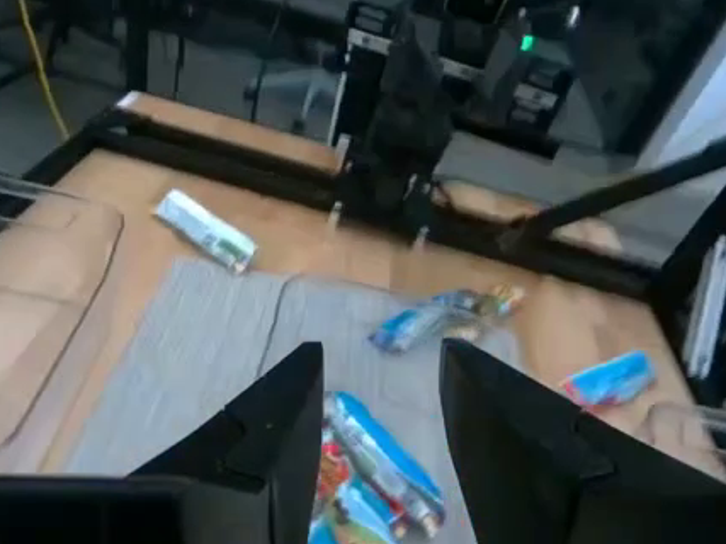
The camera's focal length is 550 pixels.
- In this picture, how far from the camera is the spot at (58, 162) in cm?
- About 58.9 cm
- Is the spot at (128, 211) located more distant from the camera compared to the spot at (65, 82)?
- No
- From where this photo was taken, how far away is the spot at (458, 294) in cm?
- About 57.2 cm
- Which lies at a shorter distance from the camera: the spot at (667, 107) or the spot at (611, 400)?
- The spot at (611, 400)
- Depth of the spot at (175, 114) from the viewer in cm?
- About 74.2 cm
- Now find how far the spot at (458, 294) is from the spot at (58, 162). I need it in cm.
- About 46.3 cm
